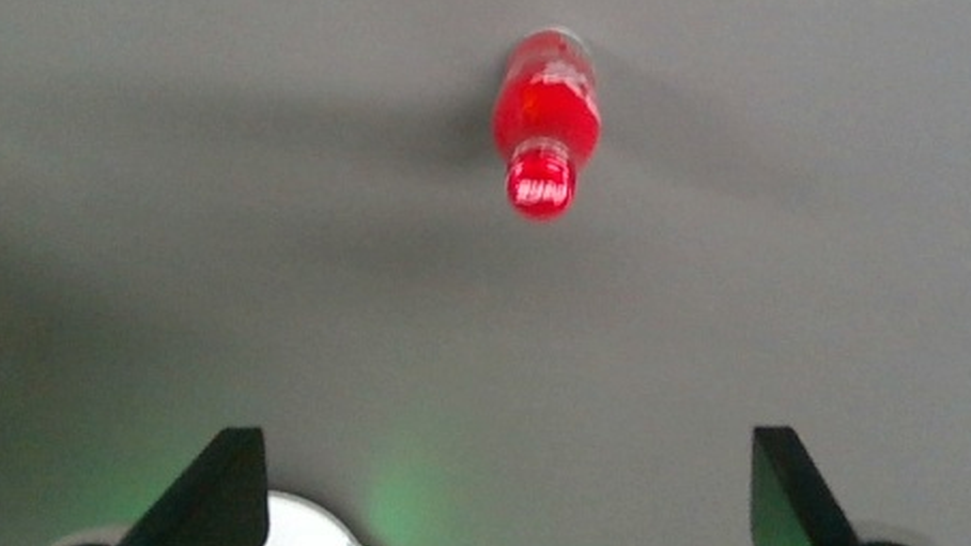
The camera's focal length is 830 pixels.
what's the in-plane offset to the coke bottle located at 546,118 from the tool tip's line
Roughly is fine. Right by 0.01 m, then up by 0.04 m
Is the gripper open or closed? The gripper is open, with its two fingers wide apart.
Forward distance along the tool axis, fingertips to the coke bottle located at 546,118? Roughly is fine. 0.21 m
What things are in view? A red bottle, part of a white rounded object, two dark gripper fingers, a grey surface
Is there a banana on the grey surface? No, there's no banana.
